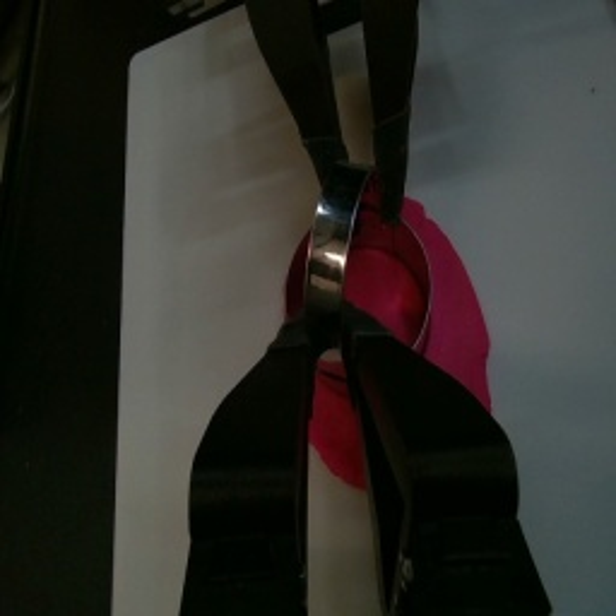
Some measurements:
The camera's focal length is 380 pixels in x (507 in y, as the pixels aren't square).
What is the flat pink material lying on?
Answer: A white board
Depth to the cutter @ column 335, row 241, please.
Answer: roughly 12.3 centimeters
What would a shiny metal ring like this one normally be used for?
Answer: Cutting out round shapes
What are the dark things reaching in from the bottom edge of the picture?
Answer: Black gripper fingers
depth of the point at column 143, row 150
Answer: roughly 27.0 centimeters
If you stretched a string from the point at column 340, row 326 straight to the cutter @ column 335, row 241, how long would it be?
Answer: roughly 2.2 centimeters
